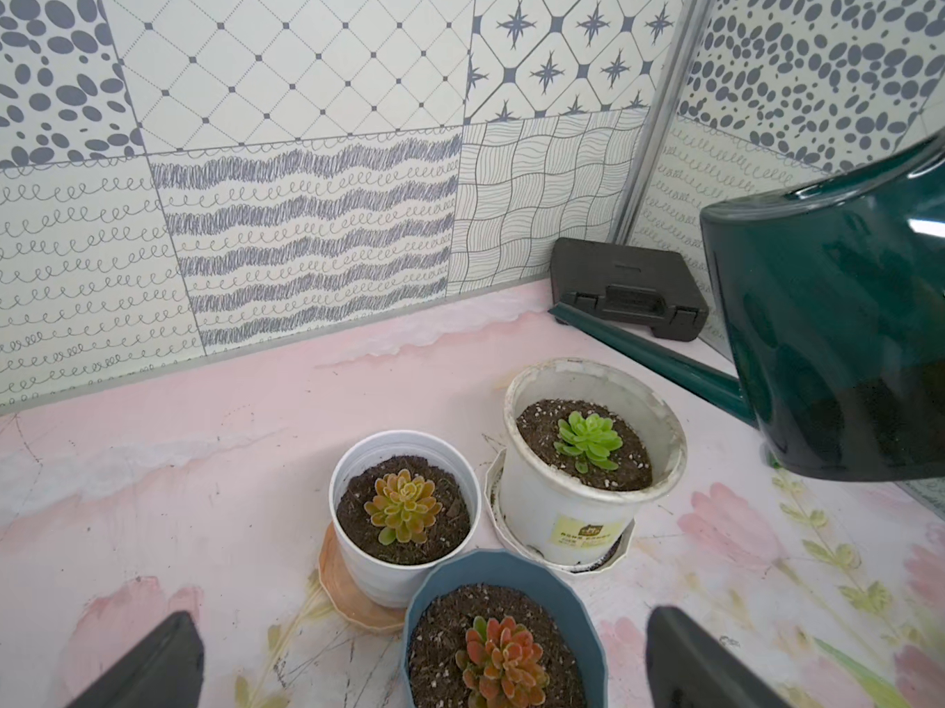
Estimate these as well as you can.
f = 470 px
Q: Robot, how far are your fingertips from the green succulent at (588, 440), in inches? Roughly is fine.
A: ~15 in
Q: How should I move, left or right, to get my gripper in line with the large white pot at (569, 518)?
A: Right
Q: lateral delta fingertips to the dark teal watering can
[inches] Roughly is fine.
A: 9 in right
Q: How much further along its pointing direction must the tool tip go to reach the level of the large white pot at (569, 518), in inches? Roughly is fine.
A: ~10 in
Q: Is the dark teal watering can still farther away than 2 in along the line the tool tip is pointing? Yes or no?
A: Yes
